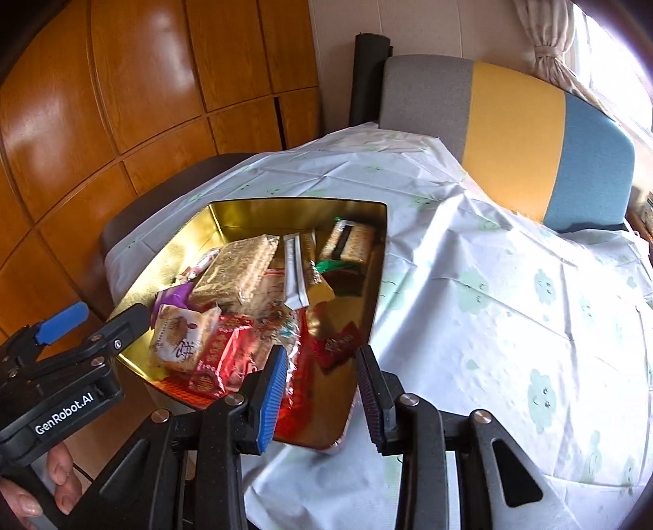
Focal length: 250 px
Please tell me the depth of point (164, 259) as seen from the camera.
(A) 11.5 inches (B) 3.8 inches (C) 2.2 inches (D) 6.6 inches
(A)
What is the distance between the camera and point (327, 339)?
(A) 4.9 inches (B) 8.3 inches (C) 13.8 inches (D) 23.1 inches
(B)
Measure how far point (243, 413) and point (398, 441) are from each other.
(A) 0.9 inches (B) 2.0 inches
(B)
What's farther from the viewpoint: point (283, 245) or point (243, 413)?
(A) point (283, 245) (B) point (243, 413)
(A)
Compare the depth of point (210, 171) and point (398, 441); which is closer to the camera?
(A) point (210, 171) (B) point (398, 441)
(B)
I'd like the distance from the camera to point (174, 139).
(A) 19.0 inches (B) 27.6 inches (C) 40.2 inches (D) 58.5 inches
(B)
